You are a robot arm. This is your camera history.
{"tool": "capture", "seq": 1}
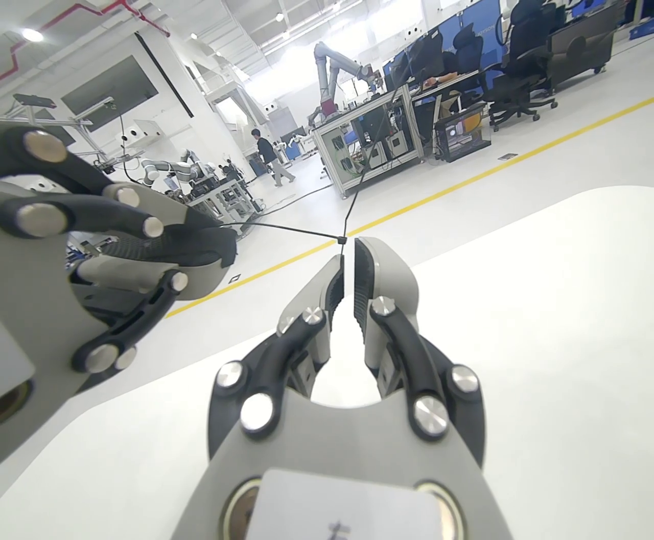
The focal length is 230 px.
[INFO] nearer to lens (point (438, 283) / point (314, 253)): point (438, 283)
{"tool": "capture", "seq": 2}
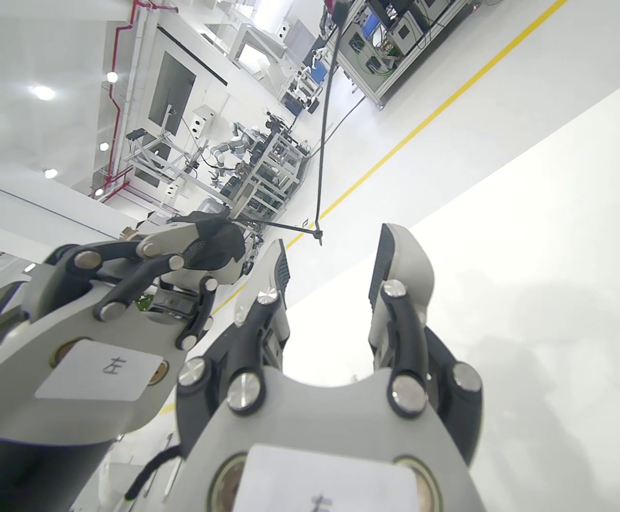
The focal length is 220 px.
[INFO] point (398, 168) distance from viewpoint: 175 centimeters
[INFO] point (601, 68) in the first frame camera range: 308 centimeters
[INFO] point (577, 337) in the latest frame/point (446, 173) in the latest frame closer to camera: point (577, 337) in the latest frame
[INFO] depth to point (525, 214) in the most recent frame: 23 centimeters
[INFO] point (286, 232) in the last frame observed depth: 327 centimeters
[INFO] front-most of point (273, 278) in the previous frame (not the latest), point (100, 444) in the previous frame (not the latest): point (100, 444) in the previous frame (not the latest)
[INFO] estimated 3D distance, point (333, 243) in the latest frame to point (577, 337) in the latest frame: 183 centimeters
